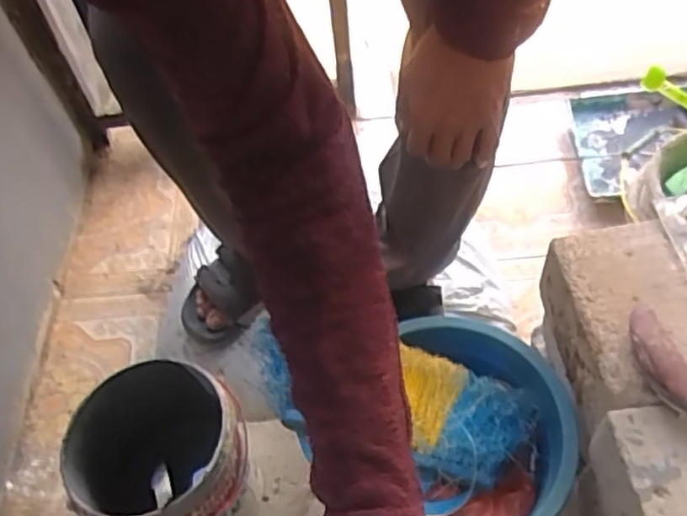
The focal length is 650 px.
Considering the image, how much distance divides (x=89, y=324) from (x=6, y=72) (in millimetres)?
432

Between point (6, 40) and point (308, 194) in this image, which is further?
point (6, 40)

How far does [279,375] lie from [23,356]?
640 millimetres

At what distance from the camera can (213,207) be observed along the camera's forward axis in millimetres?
779

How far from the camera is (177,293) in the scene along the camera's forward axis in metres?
1.050

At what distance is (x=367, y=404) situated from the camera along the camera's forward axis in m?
0.328

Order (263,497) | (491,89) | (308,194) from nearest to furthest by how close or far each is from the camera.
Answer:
(308,194), (491,89), (263,497)

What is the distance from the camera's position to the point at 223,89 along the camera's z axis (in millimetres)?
326

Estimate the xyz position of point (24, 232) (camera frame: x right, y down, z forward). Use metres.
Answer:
(-0.526, -0.042, 1.123)

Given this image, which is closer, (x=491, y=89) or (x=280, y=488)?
(x=491, y=89)

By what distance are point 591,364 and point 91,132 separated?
1133mm

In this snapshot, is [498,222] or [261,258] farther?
[498,222]

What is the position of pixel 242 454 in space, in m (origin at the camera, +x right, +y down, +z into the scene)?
(-0.113, 0.223, 0.740)

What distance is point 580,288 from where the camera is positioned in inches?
24.73

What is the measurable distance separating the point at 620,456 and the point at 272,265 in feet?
1.190

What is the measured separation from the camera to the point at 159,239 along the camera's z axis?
125.1 cm

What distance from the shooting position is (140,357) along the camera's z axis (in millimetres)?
1104

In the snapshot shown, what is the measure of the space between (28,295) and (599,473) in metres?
0.933

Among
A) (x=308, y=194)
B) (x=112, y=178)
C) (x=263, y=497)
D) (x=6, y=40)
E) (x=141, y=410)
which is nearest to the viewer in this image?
(x=308, y=194)

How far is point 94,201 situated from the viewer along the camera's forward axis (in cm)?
132.9

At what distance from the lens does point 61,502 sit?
96.3 centimetres

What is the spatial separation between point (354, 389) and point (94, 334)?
0.924m

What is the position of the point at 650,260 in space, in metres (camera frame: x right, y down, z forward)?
(0.316, 0.003, 0.640)
